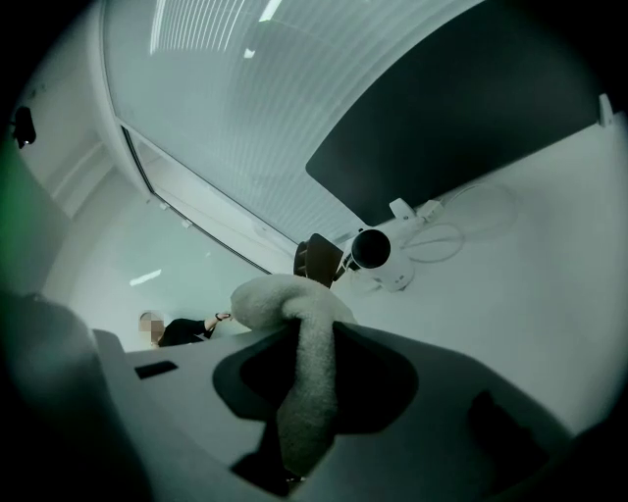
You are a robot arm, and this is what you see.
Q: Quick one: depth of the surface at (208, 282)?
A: 120.3 centimeters
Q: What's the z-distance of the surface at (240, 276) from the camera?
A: 136.5 centimeters
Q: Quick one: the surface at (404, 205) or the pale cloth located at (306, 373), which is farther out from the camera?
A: the surface at (404, 205)
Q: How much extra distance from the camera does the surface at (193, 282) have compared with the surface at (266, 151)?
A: 76.7 centimeters
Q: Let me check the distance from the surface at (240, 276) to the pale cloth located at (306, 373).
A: 149.6 centimeters
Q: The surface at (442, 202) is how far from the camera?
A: 24.1 centimeters
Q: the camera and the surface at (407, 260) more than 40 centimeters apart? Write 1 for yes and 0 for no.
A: 0
